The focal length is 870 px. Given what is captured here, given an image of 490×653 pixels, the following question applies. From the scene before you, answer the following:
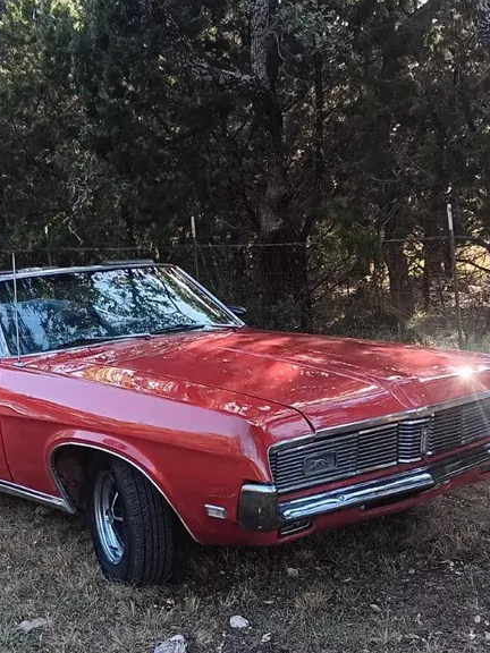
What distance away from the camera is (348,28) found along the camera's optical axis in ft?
33.8

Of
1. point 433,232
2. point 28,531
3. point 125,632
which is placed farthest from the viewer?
point 433,232

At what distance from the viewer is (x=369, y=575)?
405 cm

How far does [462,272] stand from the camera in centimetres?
1091

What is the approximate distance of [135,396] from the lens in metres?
3.65

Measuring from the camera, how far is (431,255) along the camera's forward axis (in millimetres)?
10590

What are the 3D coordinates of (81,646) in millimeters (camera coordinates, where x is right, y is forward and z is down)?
(-664, 3414, 1306)

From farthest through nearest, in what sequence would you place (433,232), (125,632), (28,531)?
(433,232) > (28,531) > (125,632)

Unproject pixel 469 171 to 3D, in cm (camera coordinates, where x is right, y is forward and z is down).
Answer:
(243, 1012, -168)

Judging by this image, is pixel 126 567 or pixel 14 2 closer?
pixel 126 567

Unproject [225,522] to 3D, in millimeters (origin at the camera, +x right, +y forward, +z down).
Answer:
(-78, 3363, 765)

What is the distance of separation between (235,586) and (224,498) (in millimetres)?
833

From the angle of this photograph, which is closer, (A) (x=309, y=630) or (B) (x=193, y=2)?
(A) (x=309, y=630)

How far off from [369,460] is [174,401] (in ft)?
2.71

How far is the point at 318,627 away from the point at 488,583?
871 millimetres

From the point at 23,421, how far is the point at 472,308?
805 centimetres

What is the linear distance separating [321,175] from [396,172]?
1124 millimetres

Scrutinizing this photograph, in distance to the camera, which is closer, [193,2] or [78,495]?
[78,495]

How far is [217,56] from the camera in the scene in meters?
11.0

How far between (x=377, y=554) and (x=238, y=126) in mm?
7783

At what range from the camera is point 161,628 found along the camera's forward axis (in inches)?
140

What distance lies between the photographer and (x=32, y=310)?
477cm

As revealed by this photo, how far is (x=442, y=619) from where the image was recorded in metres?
3.64
